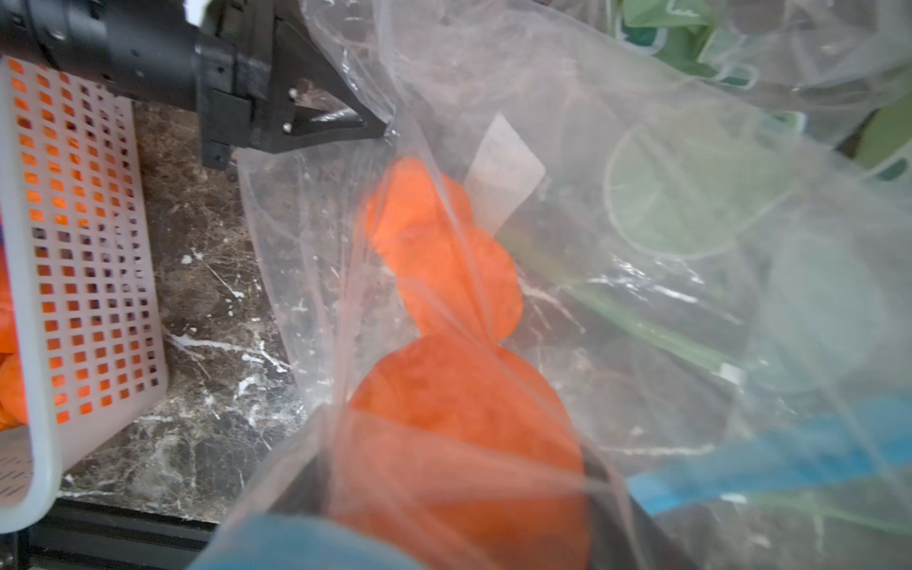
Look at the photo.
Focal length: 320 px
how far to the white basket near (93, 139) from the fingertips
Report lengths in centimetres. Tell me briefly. The distance from the fingertips to the white basket near (93, 139) is 33.8 centimetres.
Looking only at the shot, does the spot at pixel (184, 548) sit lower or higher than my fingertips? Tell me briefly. In the shot, the spot at pixel (184, 548) appears lower than the fingertips.
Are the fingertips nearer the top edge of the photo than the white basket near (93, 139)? No.
